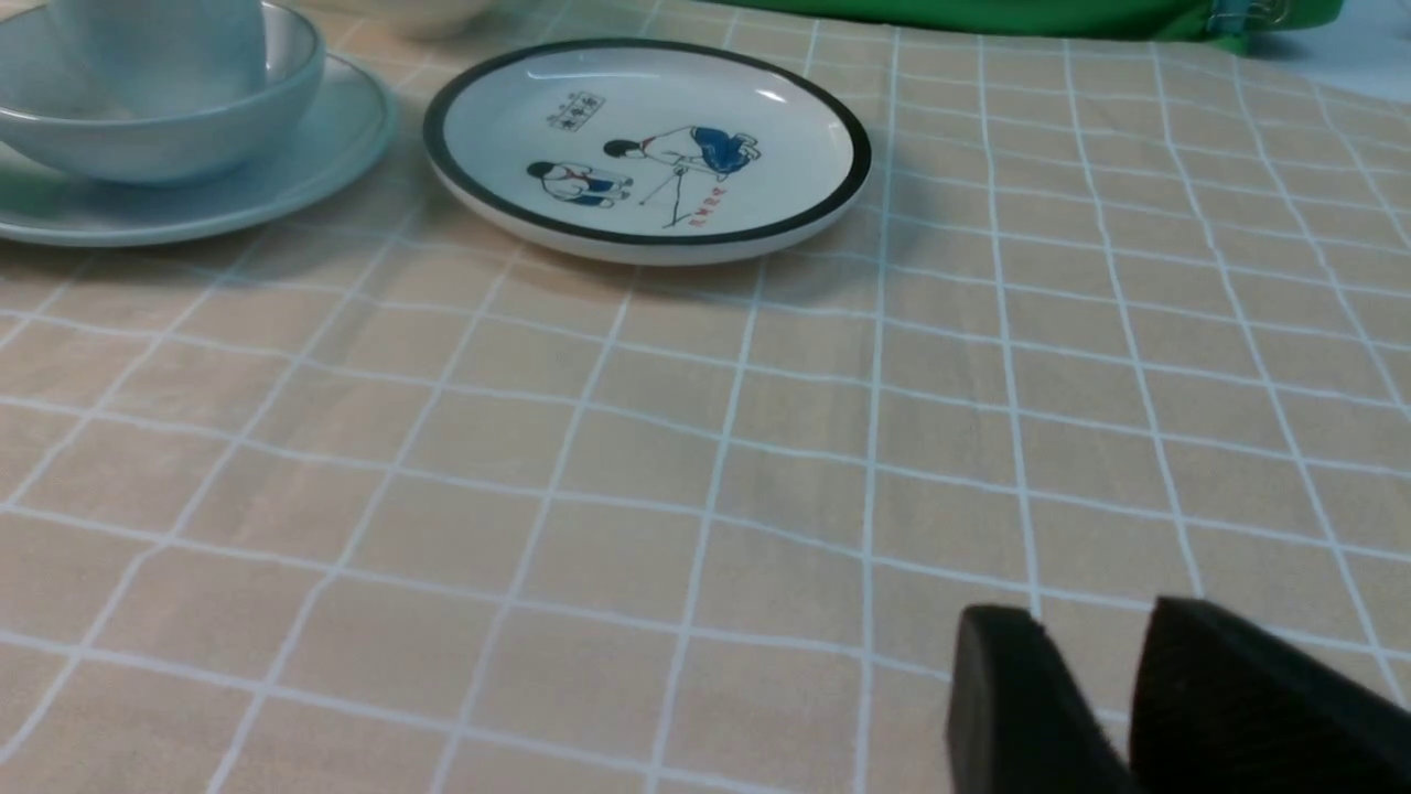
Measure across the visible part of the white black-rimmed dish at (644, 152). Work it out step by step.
Physical size ≈ 19.0 cm
Opposite edges: (423, 133), (869, 172)
Size in pixels = √((869 − 423)² + (172 − 133)²) = 448 px
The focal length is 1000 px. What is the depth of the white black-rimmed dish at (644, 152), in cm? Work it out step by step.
Depth = focal length × physical size / size in pixels = 1000 × 19.0 / 448 = 42.4 cm
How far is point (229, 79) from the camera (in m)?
0.39
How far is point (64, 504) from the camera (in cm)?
28.5
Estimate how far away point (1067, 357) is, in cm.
38.3
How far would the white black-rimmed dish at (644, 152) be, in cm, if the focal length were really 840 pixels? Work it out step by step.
Depth = focal length × physical size / size in pixels = 840 × 19.0 / 448 = 35.6 cm
